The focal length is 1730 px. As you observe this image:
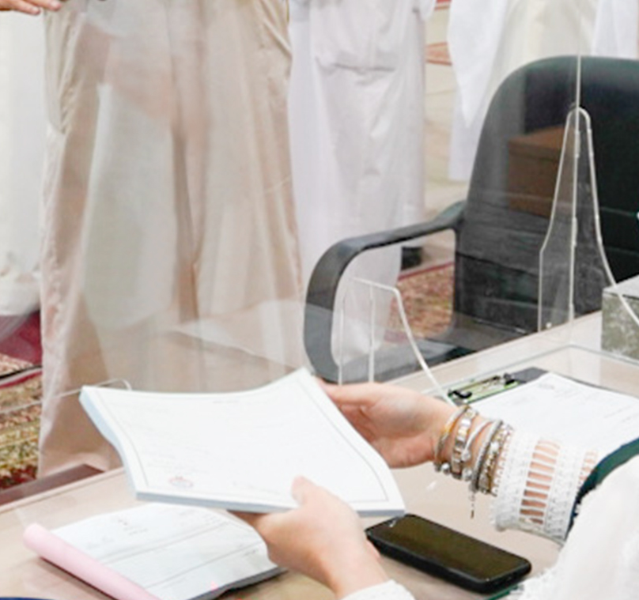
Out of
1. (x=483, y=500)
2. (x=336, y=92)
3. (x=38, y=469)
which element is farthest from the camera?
(x=336, y=92)

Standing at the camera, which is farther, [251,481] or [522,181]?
[522,181]

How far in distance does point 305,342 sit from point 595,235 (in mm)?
581

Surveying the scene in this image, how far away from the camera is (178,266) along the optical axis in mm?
2856

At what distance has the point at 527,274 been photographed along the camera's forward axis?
298 centimetres

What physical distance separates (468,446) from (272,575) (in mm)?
244

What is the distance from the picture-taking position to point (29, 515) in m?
1.87

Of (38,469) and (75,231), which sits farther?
(75,231)

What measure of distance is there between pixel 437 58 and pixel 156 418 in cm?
197

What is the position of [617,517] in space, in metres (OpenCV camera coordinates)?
(0.20, 0.15, 1.23)

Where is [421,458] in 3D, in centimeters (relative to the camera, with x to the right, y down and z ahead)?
(11, 17, 190)

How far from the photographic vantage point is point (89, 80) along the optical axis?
8.69 ft

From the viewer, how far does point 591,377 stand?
2.38 metres

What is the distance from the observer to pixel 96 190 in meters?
2.79

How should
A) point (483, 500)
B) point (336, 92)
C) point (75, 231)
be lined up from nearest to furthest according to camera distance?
point (483, 500), point (75, 231), point (336, 92)

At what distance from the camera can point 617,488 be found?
1.24 m

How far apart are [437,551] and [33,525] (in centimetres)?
42

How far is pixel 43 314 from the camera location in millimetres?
2644

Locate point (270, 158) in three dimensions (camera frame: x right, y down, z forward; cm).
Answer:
(-9, -25, 305)

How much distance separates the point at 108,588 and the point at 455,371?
82cm

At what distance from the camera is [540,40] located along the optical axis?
11.1 ft

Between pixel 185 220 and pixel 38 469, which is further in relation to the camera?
pixel 185 220

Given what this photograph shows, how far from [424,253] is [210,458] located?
4.64ft
